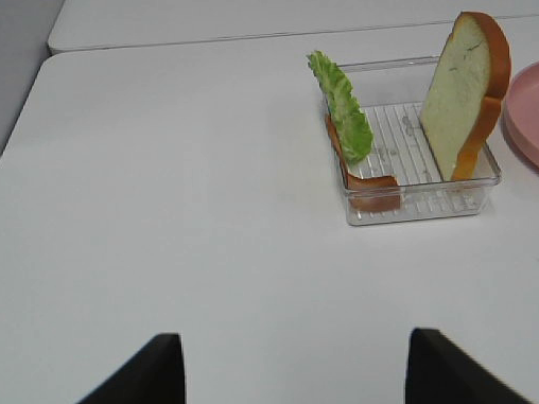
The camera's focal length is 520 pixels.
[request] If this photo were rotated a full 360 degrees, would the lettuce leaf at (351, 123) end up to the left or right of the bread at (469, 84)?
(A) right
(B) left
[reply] (B)
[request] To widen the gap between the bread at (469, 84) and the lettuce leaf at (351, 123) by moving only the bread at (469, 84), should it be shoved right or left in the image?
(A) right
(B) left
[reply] (A)
